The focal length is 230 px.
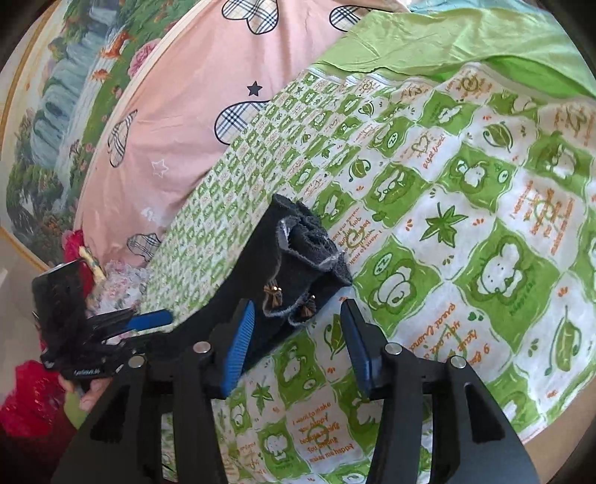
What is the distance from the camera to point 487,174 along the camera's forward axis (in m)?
0.091

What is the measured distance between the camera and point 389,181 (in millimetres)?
147

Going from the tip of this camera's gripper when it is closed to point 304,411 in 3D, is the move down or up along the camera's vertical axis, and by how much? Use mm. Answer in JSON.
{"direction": "down", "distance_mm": 62}

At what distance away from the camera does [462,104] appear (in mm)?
112

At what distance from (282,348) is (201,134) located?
631 mm

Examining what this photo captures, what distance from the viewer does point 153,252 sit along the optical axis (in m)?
0.748

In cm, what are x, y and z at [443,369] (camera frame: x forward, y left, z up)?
(6.3, -5.5, -4.6)

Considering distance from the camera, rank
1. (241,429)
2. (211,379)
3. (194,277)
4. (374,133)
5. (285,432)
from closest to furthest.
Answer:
(211,379) < (285,432) < (241,429) < (374,133) < (194,277)

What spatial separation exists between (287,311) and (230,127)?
611mm

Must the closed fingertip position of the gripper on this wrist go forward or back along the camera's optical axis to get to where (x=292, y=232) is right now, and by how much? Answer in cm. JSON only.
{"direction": "forward", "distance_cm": 2.3}

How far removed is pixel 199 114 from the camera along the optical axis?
1.759 ft

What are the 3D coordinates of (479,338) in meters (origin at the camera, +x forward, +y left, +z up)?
(0.066, -0.076, -0.038)

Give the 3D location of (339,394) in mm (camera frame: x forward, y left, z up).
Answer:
(101, -23, -79)

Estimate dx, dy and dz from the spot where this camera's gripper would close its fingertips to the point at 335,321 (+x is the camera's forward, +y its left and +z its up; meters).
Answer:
(0.002, -0.023, -0.009)

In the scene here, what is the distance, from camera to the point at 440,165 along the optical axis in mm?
118

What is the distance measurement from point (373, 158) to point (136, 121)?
73.5 cm

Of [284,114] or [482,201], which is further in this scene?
[284,114]

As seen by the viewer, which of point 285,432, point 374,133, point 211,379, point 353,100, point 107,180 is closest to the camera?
point 211,379

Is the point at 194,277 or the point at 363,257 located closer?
the point at 363,257

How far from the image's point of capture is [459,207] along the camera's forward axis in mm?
100

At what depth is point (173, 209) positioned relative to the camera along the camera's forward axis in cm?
66.6

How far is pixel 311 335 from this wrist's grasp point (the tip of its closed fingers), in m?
0.025

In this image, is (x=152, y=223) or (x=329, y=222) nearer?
(x=329, y=222)

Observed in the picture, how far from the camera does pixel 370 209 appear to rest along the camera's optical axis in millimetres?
150

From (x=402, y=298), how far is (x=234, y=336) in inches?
3.19

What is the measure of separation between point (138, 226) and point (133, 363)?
0.792 meters

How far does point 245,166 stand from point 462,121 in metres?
0.461
